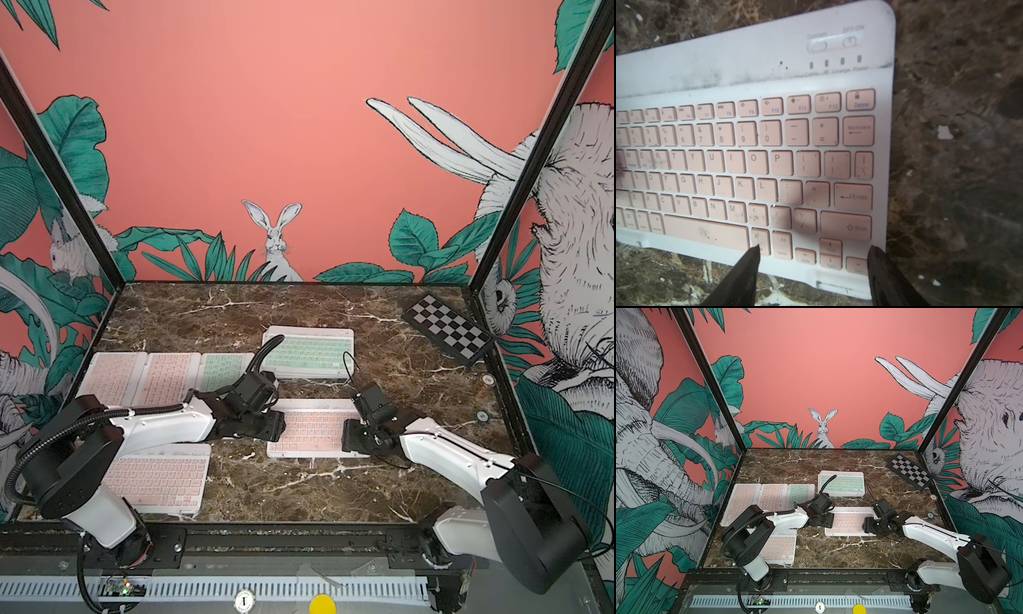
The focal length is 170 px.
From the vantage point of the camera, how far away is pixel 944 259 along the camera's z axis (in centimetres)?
9.5

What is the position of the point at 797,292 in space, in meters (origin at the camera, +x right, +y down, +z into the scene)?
(-0.017, 0.093, 0.120)

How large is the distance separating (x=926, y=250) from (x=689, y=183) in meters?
0.16

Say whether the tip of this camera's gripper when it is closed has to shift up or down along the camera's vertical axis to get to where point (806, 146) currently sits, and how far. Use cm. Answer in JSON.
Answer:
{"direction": "up", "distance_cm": 5.6}

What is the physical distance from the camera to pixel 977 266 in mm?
91

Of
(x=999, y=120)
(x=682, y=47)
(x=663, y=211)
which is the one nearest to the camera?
(x=999, y=120)

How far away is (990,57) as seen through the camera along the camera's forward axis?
0.258 feet

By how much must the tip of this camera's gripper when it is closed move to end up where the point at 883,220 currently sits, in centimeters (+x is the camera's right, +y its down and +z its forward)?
(3.9, -1.8, 0.1)

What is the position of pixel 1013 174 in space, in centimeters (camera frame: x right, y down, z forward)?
(8.9, 1.0, 8.3)

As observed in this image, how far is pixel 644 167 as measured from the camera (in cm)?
13.2

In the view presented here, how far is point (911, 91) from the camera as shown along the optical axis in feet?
0.28

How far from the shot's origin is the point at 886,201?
93 mm

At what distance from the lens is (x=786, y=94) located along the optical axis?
0.319 ft

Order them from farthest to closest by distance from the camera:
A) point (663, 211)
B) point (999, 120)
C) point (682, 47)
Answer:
point (663, 211)
point (682, 47)
point (999, 120)

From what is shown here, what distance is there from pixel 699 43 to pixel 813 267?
15.2 cm

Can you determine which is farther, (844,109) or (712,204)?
(712,204)

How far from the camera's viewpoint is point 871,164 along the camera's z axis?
0.09m

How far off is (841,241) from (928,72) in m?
0.09

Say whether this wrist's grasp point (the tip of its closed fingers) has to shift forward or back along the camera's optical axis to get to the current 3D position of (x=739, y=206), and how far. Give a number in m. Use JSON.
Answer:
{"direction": "forward", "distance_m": 0.021}

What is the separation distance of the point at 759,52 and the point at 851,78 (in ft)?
0.18

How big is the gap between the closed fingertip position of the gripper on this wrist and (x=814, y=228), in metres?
0.01

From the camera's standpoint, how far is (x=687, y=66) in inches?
4.38

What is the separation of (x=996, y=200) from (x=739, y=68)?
15.2 cm

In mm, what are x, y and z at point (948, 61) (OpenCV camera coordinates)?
(59, -39, 82)

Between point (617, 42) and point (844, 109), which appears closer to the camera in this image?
point (844, 109)

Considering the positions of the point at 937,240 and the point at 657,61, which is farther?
the point at 657,61

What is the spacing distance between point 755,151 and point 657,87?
89mm
